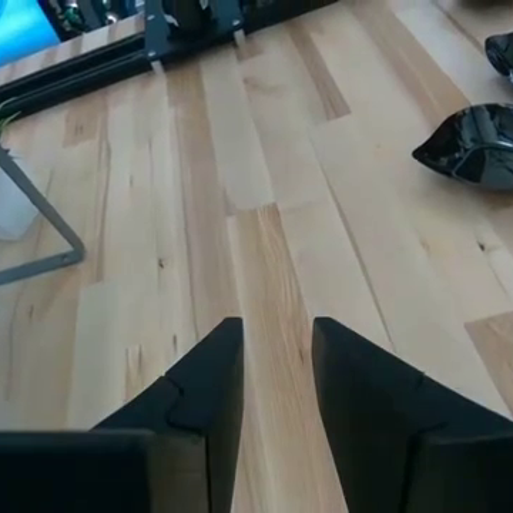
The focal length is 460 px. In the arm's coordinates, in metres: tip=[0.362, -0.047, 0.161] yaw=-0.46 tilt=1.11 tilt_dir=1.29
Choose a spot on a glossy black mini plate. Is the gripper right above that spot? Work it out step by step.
Glossy black mini plate: pixel (502, 147)
Where the gripper would land: (372, 510)
Offset right in the image ≈ 0.128 m
Offset up in the image ≈ 0.203 m
Image right, in the arm's axes = (cos(yaw), sin(yaw)) = (cos(-0.46), sin(-0.46)) = (0.896, -0.444)
Image up, in the arm's axes = (-sin(yaw), cos(yaw)) = (0.444, 0.896)
Move = offset right × image right + offset up × image up = 0.128 × (0.896, -0.444) + 0.203 × (0.444, 0.896) = (0.205, 0.125) m
New position = tip + move = (0.362, -0.047) + (0.205, 0.125) = (0.567, 0.078) m
Length of the move = √(0.205² + 0.125²) = 0.240 m
Lined up (within 0.02 m)? 0.240 ≥ 0.02, so no
